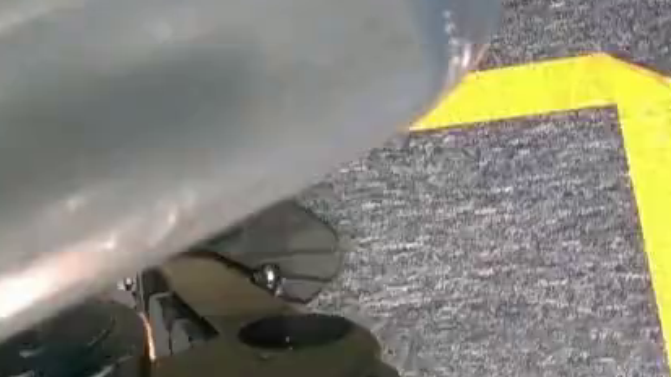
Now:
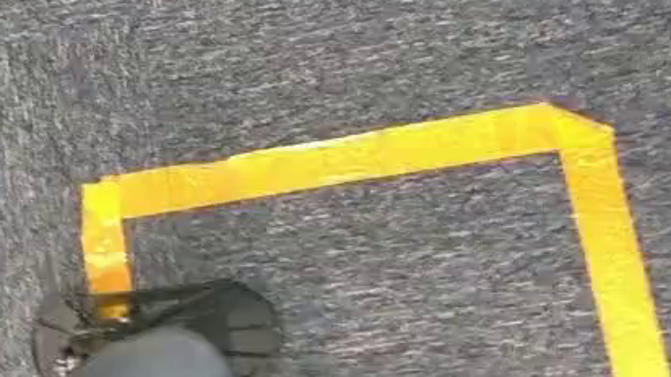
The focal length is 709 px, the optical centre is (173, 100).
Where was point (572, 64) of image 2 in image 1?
[636, 11]
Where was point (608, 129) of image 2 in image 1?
out of view
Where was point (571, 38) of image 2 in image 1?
out of view
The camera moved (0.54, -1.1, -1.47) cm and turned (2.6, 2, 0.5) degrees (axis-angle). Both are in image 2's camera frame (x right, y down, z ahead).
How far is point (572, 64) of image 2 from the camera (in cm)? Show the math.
Match in image 1: (636, 11)
Lens distortion: small
Without the rotation = (636, 11) rotated by (-2.6, -2, -0.5) degrees = (599, 41)
Disparity in x = 599 - 572 = 27 px
Pixels from centre = 599 - 173 = 426 px
Depth = (focal length * move right - pixels from centre * move ahead) / disparity = (709 * 0.54 - 426 * (-1.47)) / 27 = (382.86 - (-626.22)) / 27 = 1009.08 / 27 = 37.4 cm
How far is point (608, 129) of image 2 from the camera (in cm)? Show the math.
Match in image 1: out of view, so can't triangulate
Estimated depth ~ 36.3 cm
